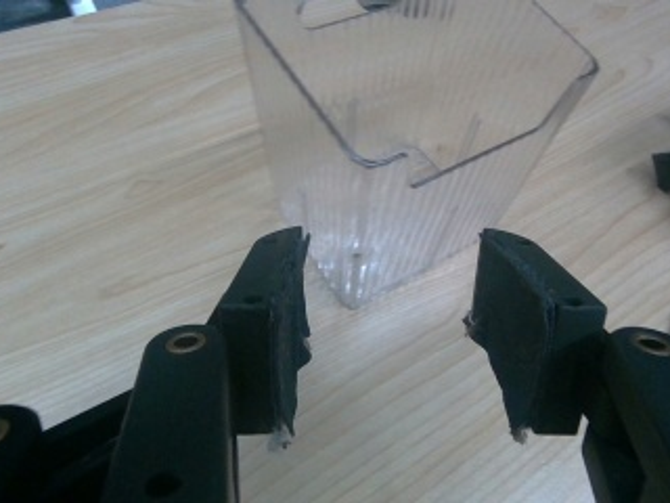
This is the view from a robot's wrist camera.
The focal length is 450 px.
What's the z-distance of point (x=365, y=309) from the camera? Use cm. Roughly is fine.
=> 22 centimetres, roughly.
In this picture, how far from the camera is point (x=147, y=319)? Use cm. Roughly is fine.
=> The depth is 22 centimetres.
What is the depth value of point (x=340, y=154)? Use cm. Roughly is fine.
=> Roughly 14 centimetres.
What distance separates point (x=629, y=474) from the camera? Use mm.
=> About 63 millimetres.
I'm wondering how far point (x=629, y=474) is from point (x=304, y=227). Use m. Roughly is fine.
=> I'd say 0.17 metres.
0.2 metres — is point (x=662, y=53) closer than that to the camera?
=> Nope
